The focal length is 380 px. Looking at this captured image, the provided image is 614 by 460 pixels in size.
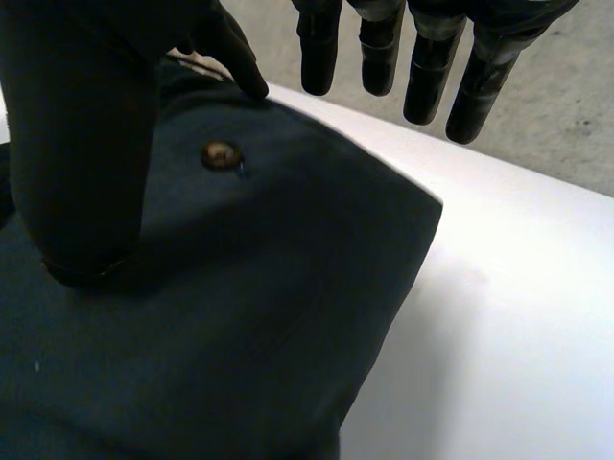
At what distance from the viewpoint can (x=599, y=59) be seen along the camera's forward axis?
1.472 ft

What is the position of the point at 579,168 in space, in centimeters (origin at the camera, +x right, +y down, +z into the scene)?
(36.5, -7.8, 49.4)

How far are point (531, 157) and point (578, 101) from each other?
8.6 cm

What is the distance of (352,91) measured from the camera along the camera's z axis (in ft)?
2.16

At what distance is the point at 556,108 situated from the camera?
1.605 feet

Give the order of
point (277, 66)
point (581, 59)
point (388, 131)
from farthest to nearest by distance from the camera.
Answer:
1. point (277, 66)
2. point (388, 131)
3. point (581, 59)

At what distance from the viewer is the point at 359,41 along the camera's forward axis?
0.62 m

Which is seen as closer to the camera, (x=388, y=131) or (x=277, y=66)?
(x=388, y=131)

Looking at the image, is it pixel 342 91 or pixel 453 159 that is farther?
pixel 342 91

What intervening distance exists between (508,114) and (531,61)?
69 mm

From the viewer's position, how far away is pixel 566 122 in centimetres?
48.7

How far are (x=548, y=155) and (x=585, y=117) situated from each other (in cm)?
6.1

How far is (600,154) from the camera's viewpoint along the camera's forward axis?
0.48 meters

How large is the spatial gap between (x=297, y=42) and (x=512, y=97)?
38.4 cm

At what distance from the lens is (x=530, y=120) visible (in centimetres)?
51.1

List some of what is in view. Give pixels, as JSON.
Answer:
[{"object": "button", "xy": [219, 154]}]

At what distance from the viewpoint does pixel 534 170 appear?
526 mm

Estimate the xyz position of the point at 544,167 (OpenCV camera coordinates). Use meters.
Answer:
(0.333, -0.083, 0.518)
